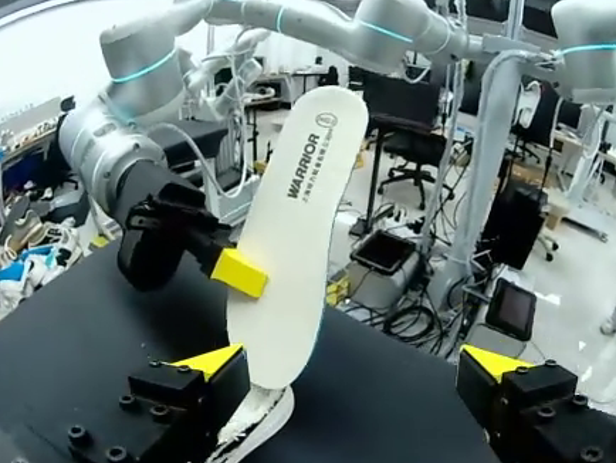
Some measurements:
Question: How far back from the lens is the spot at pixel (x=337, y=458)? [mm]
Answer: Roughly 245 millimeters from the viewpoint.

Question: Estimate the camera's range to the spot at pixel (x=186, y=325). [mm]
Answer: Close to 400 millimeters.

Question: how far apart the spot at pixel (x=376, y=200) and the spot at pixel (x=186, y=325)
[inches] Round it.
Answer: About 86 inches.

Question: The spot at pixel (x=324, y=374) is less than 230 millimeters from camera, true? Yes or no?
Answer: no

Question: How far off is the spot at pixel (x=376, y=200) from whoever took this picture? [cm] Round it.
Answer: 242 centimeters, roughly.

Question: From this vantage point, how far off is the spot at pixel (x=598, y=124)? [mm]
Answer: I'd say 1981 millimeters.

